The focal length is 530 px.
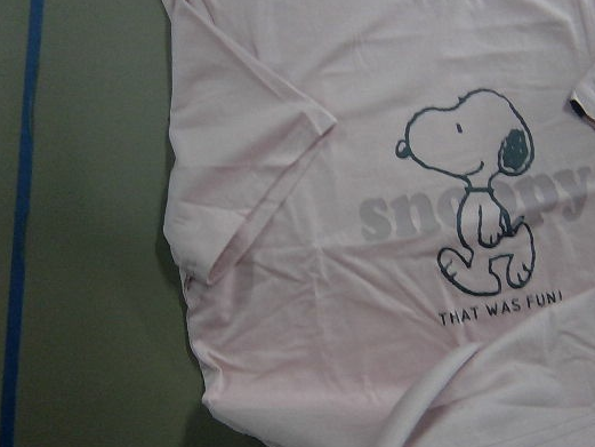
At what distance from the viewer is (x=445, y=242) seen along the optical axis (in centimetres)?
43.6

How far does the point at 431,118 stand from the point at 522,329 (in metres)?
0.190

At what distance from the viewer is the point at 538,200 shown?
0.448 m

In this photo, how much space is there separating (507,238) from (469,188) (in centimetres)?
5.3

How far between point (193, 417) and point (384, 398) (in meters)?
0.148

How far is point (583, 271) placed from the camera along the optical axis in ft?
1.459

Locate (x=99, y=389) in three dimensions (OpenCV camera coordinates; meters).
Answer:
(-0.147, 0.124, 0.401)

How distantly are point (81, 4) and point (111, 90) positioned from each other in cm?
7.4

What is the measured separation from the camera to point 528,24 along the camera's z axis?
46.7cm

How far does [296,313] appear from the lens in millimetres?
419

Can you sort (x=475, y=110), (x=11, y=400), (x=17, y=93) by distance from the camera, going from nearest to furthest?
(x=11, y=400), (x=17, y=93), (x=475, y=110)

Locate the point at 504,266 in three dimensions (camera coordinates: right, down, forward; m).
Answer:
(0.174, 0.036, 0.439)

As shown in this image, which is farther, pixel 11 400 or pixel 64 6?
pixel 64 6

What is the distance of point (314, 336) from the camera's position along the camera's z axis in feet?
1.372

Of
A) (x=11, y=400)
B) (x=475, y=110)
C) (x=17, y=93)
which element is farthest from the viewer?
(x=475, y=110)

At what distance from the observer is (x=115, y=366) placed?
404 millimetres

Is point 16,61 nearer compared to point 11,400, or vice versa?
point 11,400

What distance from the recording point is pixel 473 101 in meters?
0.453

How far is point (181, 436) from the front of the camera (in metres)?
0.402

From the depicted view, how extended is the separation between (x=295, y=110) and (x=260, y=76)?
39 mm

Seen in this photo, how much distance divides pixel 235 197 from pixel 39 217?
5.81 inches

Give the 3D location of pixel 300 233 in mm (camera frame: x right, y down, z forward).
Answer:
(3, 8, 426)
